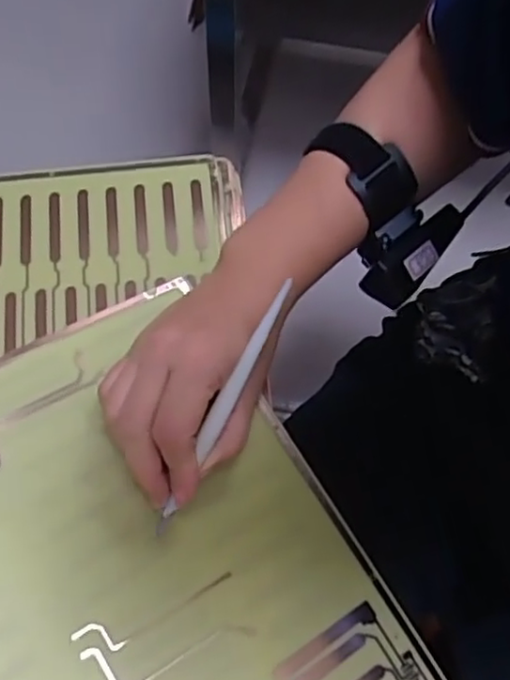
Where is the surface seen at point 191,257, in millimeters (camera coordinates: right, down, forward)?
(-42, -52, 425)

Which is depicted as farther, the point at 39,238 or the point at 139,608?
the point at 39,238

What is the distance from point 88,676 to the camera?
300mm

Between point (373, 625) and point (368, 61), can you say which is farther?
point (368, 61)

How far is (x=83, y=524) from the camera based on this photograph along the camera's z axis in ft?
1.077

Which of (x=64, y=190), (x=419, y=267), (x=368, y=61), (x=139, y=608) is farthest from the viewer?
(x=368, y=61)

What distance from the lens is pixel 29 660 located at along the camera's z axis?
0.296 m

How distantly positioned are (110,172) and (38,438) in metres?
0.197

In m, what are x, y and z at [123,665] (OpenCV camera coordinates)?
(-0.065, 0.162, 0.306)

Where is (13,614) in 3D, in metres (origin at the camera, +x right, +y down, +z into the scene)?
(-0.119, 0.135, 0.302)

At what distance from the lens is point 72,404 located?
35.5cm

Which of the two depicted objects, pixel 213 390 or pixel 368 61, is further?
pixel 368 61

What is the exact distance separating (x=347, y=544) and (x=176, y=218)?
23.6 centimetres

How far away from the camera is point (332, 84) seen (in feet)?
3.280

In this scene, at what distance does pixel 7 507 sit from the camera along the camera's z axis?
322mm

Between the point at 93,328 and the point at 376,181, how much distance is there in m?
0.184

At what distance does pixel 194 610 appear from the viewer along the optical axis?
1.070 ft

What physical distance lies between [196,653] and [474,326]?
0.261 m

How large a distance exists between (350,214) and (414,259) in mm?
51

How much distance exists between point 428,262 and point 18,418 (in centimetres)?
25.8

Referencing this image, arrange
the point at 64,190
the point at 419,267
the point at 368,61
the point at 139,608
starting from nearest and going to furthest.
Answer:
the point at 139,608 < the point at 419,267 < the point at 64,190 < the point at 368,61

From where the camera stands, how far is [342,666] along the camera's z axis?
1.098ft

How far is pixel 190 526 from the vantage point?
344mm
